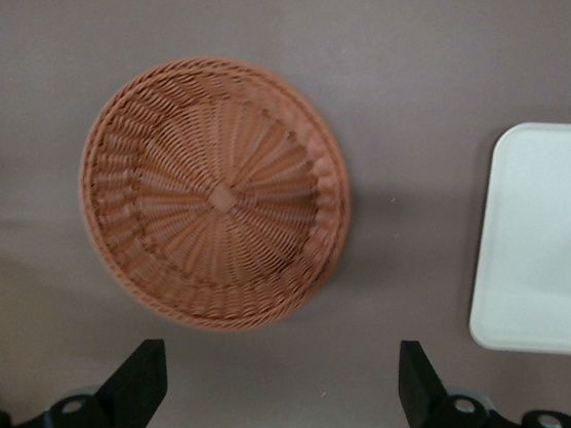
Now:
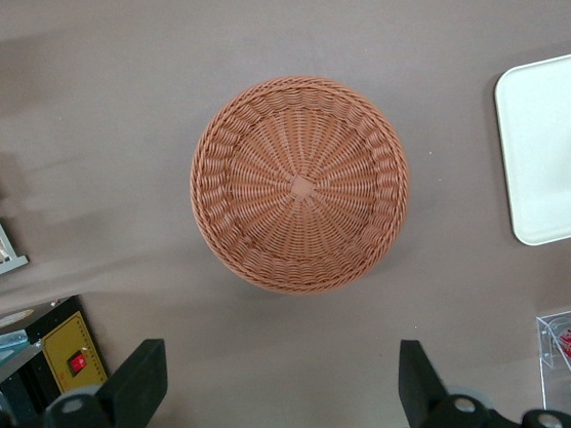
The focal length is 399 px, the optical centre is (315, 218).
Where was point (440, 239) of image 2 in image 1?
[378, 305]
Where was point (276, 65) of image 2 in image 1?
[229, 39]
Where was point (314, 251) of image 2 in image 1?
[221, 276]
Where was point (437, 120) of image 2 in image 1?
[412, 162]
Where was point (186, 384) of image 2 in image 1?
[50, 377]
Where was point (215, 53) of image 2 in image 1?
[158, 6]
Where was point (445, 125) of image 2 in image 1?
[420, 171]
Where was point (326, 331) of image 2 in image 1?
[219, 367]
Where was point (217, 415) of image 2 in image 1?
hidden
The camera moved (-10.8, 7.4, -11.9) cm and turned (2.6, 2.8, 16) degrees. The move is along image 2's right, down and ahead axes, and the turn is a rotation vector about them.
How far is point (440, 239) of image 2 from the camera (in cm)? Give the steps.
In image 1: (378, 305)
Lens distortion: small
Without the rotation = (378, 305) rotated by (-2.6, -2.8, -16) degrees = (383, 305)
Disparity in y = 305 - 239 = 66 px
Pixels from centre = 305 - 218 = 87 px
Depth = (focal length × move down - pixels from centre × move ahead) / disparity = (399 × 7.4 - 87 × (-11.9)) / 66 = (2952.6 - (-1035.3)) / 66 = 3987.9 / 66 = 60.4 cm
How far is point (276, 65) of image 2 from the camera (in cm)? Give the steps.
In image 1: (229, 39)
Lens distortion: small
Without the rotation = (229, 39) rotated by (-2.6, -2.8, -16) degrees = (167, 91)
Disparity in x = 167 - 276 = -109 px
Pixels from centre = 167 - 315 = -148 px
Depth = (focal length × move right - pixels from centre × move ahead) / disparity = (399 × (-10.8) - (-148) × (-11.9)) / (-109) = (-4309.2 - 1761.2) / (-109) = -6070.4 / (-109) = 55.7 cm
